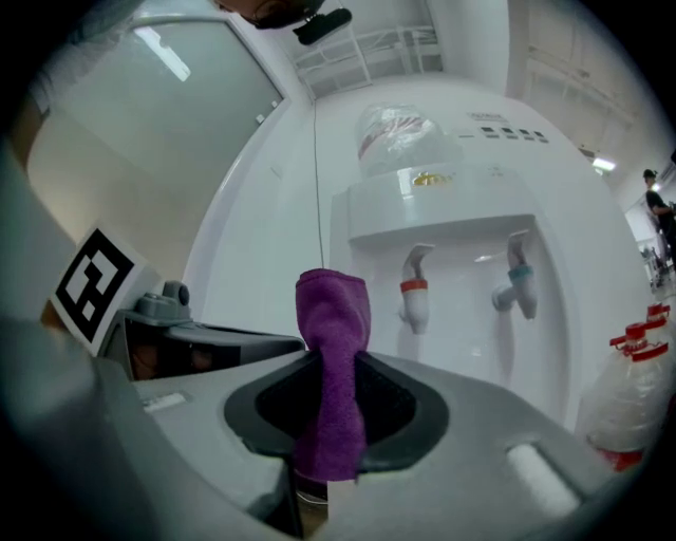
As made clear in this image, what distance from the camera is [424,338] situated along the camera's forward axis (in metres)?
0.154

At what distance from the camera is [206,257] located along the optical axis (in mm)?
423

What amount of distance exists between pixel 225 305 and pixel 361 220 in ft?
1.700

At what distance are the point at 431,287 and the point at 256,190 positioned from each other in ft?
2.558

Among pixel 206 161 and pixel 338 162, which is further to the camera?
pixel 338 162

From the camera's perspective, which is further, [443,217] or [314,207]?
[314,207]

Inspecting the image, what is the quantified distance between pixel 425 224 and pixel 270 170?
34.64 inches

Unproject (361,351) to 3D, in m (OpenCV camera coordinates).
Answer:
(0.015, 0.054, 0.098)

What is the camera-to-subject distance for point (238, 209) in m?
0.548

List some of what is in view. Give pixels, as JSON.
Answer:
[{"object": "red band", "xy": [413, 287]}]

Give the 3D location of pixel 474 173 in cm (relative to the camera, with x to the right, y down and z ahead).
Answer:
(18.0, -12.7, 15.4)

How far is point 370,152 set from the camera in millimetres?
337

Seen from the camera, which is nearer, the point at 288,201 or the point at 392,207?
the point at 392,207

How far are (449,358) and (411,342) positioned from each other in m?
0.046

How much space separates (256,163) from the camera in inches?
25.26

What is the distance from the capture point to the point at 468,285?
153 mm

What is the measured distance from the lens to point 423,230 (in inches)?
6.55

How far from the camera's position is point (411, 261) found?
13.6cm
